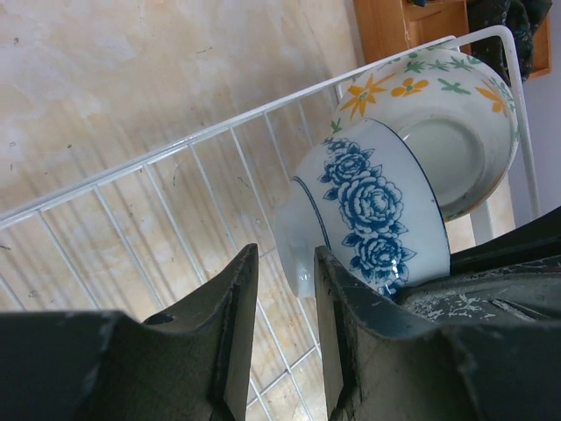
- the point at column 508, row 356 depth (from camera): 31 mm
- the point at column 396, row 309 depth value: 82 mm
- d(the point at column 396, row 309, the point at column 163, row 58): 213 mm
- viewer distance to the point at column 273, row 87: 266 mm
